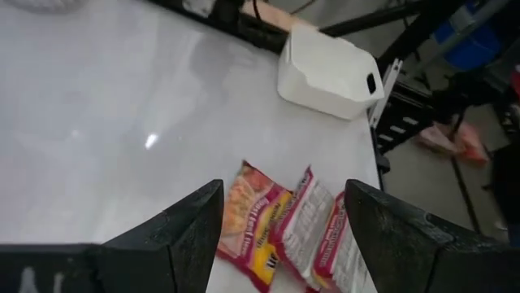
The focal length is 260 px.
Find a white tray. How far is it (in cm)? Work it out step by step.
Location: (330, 69)
Edge pixels: (319, 111), (344, 40)
Span in the image = √((344 − 319)² + (111 − 40)²) = 75 px
Physical span ≈ 15.7 cm
Distance = focal length × physical span ÷ span in the image = 260 × 15.7 ÷ 75 = 54.4 cm
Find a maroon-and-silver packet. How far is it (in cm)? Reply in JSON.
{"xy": [313, 243], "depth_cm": 33.0}
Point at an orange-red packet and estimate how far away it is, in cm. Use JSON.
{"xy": [253, 230], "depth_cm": 32.5}
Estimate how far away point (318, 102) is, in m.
0.50
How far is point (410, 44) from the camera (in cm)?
53.1
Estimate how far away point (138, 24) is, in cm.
46.1
